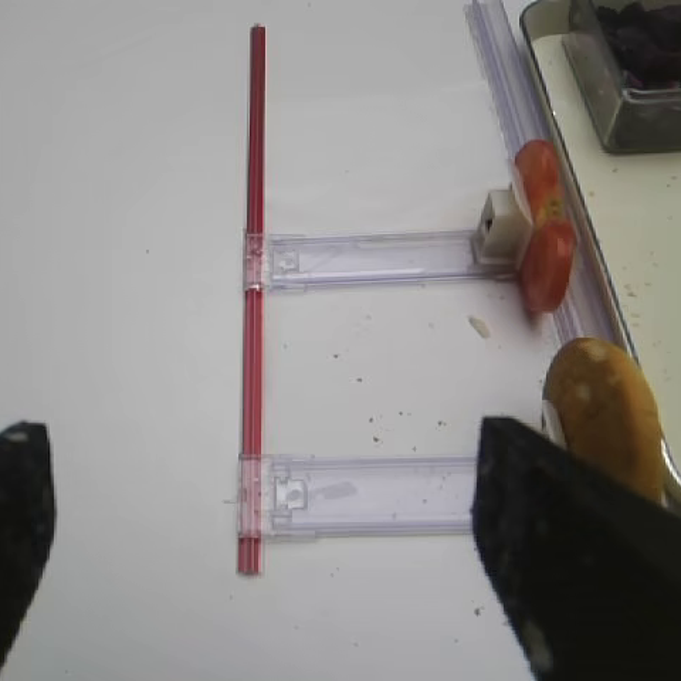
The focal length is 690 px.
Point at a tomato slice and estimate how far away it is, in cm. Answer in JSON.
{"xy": [546, 266], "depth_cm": 33.5}
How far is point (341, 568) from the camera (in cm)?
31.3
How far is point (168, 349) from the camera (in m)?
0.382
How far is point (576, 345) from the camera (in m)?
0.283
